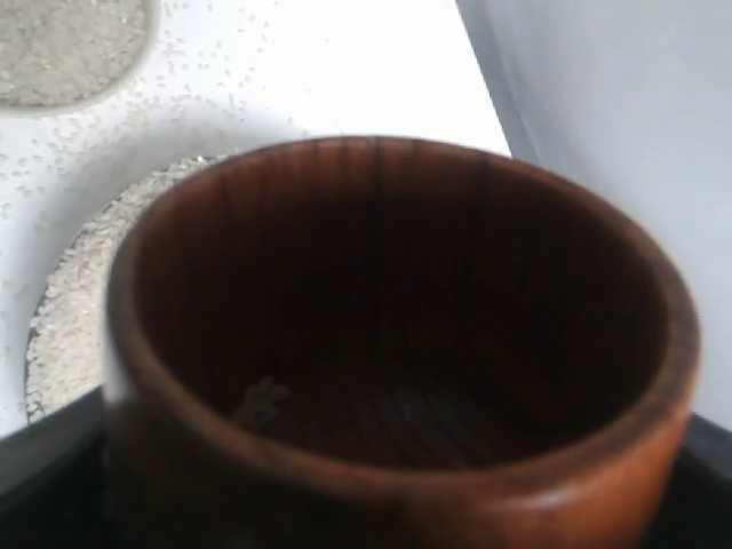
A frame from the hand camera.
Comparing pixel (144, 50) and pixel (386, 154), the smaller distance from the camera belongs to pixel (386, 154).
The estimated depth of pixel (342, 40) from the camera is 0.382 meters.
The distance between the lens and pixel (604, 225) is 0.089 meters.
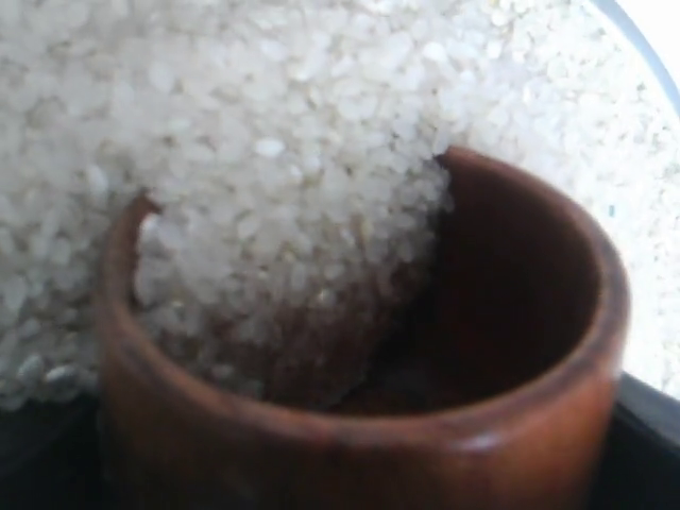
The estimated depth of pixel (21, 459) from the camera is 0.067 meters.
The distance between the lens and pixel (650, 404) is 0.076 meters.
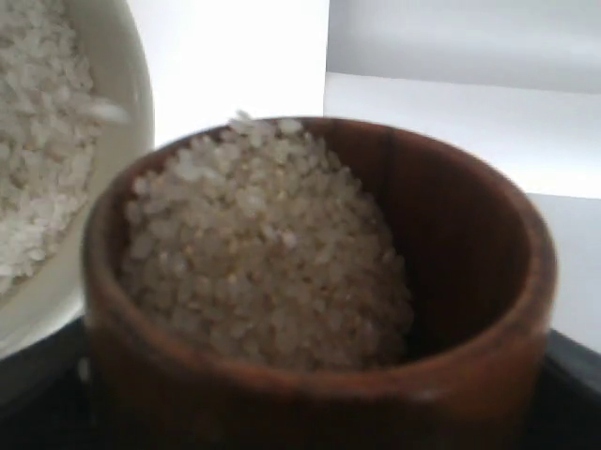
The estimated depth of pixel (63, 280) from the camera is 0.130 meters.
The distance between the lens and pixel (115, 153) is 0.143 meters.
